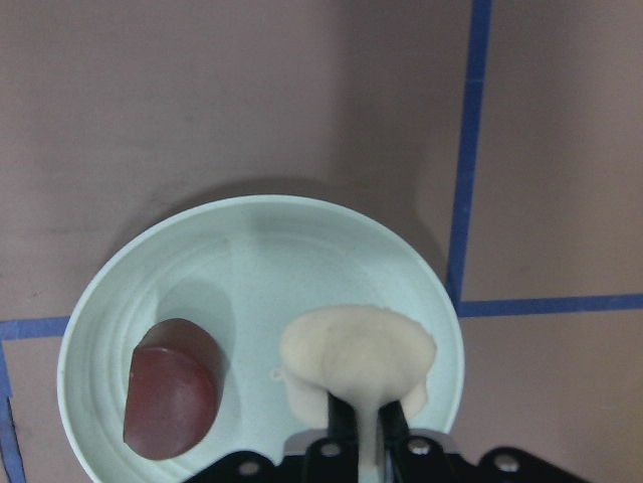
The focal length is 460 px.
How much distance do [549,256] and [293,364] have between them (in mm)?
164

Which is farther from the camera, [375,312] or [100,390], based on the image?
[100,390]

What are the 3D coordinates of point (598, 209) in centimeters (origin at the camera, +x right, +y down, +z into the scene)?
(14.9, -1.7, 25.4)

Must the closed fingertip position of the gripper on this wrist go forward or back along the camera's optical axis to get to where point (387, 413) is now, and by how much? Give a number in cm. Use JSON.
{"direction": "back", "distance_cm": 2.6}

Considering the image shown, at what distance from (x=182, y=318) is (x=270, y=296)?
0.046 m

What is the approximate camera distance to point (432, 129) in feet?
0.756

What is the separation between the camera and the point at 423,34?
218mm

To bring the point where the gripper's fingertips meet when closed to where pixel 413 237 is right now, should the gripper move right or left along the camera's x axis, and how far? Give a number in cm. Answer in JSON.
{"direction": "right", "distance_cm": 3.4}

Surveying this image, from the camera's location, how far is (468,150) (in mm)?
236

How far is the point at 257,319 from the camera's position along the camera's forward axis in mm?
242

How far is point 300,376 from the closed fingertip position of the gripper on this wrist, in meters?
0.025

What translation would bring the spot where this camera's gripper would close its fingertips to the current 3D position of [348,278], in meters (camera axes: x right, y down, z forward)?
(0.000, -0.039, 0.081)

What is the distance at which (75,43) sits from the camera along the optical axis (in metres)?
0.200

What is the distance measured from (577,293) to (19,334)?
299 mm

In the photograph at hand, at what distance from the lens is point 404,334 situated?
171mm

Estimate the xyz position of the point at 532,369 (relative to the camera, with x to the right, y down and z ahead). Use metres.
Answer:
(0.123, 0.077, 0.276)

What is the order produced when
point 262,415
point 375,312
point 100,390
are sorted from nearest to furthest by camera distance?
point 375,312 → point 100,390 → point 262,415

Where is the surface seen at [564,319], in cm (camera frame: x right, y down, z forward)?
(13.8, 4.6, 27.0)

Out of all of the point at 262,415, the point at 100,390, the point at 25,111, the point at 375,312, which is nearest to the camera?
the point at 375,312

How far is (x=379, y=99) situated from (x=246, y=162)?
71 millimetres

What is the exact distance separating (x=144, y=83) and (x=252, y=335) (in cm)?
13.3

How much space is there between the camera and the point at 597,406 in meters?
0.290

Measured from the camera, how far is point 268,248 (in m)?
0.232

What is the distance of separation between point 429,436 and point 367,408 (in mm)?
28

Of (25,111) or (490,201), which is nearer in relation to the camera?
(25,111)

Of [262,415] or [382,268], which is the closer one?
[382,268]

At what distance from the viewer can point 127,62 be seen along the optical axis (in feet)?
0.671
